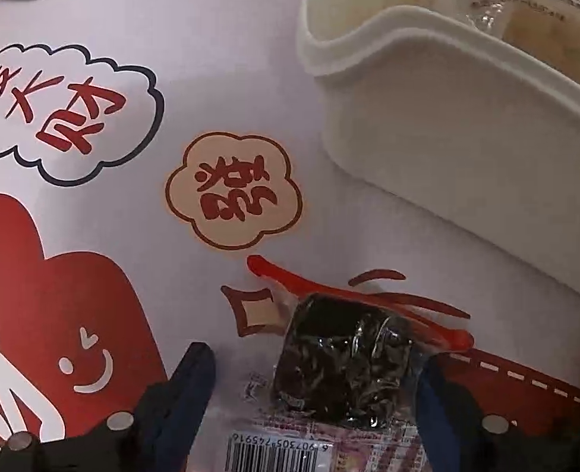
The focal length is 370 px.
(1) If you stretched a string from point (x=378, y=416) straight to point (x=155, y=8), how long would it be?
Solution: Around 0.241 m.
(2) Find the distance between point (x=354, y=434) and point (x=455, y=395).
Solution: Around 0.042 m.
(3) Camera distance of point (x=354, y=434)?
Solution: Around 0.109 m.
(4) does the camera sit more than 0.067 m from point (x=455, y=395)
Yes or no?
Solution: Yes.
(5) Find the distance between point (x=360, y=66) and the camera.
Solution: Around 0.076 m.
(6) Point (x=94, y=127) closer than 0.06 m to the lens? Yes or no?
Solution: No.
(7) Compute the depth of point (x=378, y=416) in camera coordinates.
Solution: Around 0.097 m.
